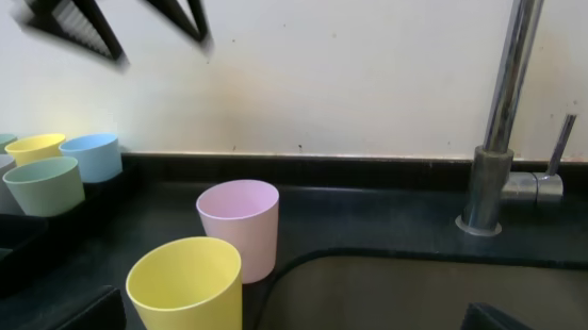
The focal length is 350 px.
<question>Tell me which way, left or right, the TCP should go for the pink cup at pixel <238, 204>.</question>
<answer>For the pink cup at pixel <238, 204>, it's left.</answer>
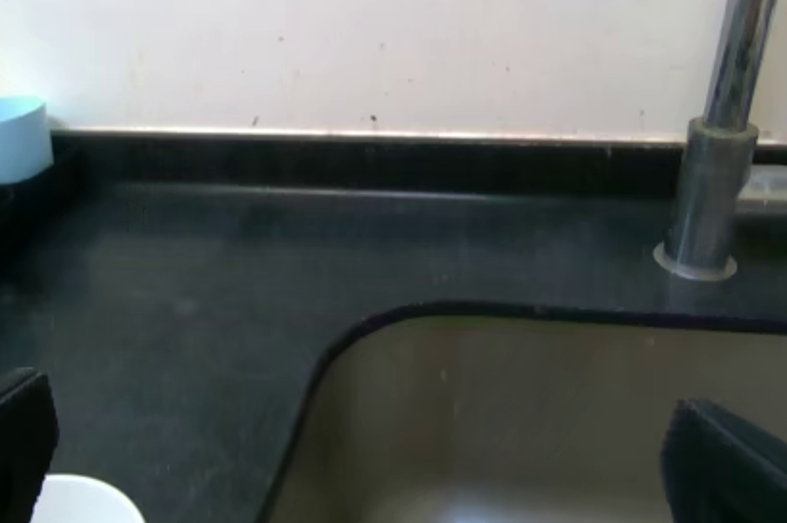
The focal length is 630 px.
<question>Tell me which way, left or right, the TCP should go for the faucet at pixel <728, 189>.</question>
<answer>For the faucet at pixel <728, 189>, it's right.</answer>
